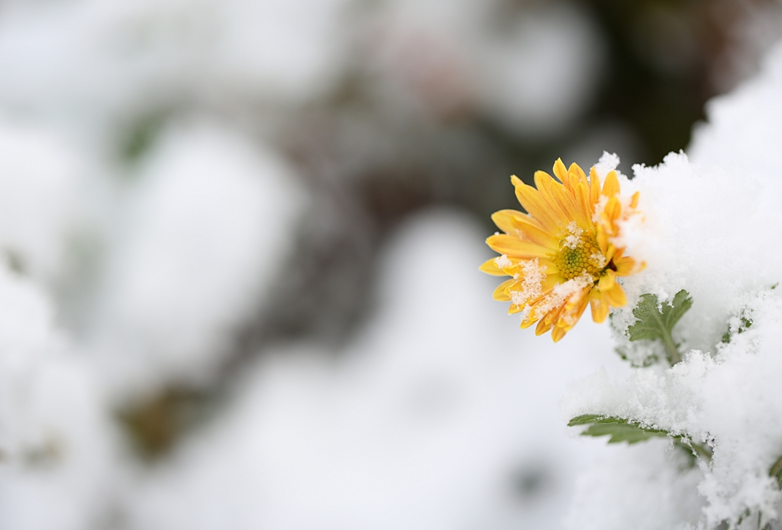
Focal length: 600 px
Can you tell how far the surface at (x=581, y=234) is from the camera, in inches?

Maybe 6.4 in.

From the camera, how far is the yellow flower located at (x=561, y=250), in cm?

Close to 16.4 cm.

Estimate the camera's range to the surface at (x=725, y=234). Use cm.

The surface at (x=725, y=234) sits about 15.8 cm away.

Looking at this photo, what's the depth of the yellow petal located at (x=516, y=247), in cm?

Estimated at 16.6 cm.

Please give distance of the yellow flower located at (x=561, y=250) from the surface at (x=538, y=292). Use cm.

Straight line: 1.5 cm.

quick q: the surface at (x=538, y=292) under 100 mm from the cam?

No.

